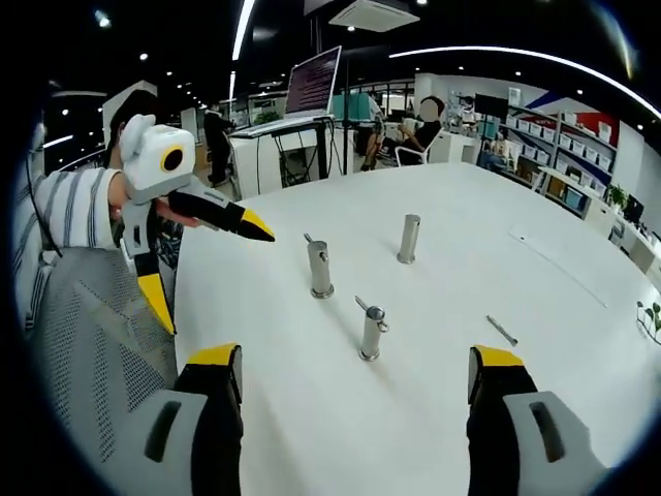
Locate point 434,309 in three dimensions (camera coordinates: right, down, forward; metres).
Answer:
(0.098, 0.062, 0.219)

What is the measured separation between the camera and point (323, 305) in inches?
8.99

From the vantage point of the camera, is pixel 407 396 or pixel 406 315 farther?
pixel 406 315

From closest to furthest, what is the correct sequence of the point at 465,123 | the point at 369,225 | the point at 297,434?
1. the point at 297,434
2. the point at 369,225
3. the point at 465,123

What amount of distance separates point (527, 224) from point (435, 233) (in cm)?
29.0

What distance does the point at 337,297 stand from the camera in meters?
0.24

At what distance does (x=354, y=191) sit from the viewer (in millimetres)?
494

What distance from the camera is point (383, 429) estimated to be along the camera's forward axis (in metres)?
0.12

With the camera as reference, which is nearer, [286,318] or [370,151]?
[286,318]

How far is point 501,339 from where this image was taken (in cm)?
17.6

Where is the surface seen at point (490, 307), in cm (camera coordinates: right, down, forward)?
(17.3, 6.5, 21.3)

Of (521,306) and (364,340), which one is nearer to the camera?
(364,340)

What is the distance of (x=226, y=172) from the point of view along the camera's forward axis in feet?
10.17

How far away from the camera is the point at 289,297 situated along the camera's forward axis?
0.24 m

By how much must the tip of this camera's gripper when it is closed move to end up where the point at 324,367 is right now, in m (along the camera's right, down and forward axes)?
(-0.021, 0.037, 0.045)

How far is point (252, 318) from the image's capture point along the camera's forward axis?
21.1 centimetres

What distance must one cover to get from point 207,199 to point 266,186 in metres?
1.90

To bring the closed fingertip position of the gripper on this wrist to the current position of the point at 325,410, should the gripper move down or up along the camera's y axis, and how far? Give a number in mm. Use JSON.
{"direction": "down", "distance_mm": 62}

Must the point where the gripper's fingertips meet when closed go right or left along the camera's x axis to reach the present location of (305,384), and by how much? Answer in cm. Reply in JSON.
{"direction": "left", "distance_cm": 3.7}

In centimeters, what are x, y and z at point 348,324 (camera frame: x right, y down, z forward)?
(0.4, 7.2, 20.8)

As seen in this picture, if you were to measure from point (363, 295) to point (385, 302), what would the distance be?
0.03 metres

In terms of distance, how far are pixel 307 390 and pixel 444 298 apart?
0.18m

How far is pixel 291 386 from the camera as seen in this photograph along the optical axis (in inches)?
6.04

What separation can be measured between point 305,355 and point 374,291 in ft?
0.35

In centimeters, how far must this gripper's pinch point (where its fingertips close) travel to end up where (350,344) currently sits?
6.8

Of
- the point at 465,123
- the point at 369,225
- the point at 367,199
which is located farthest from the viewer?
the point at 465,123

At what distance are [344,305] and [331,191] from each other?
33.4 centimetres
